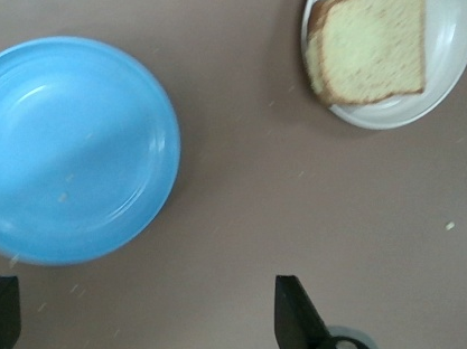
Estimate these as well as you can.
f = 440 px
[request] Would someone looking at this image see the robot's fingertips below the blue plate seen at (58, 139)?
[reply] Yes.
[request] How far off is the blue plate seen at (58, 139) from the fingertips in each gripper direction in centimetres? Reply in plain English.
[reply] 9.3cm to the left, 2.7cm up and 22.0cm forward in the gripper frame.
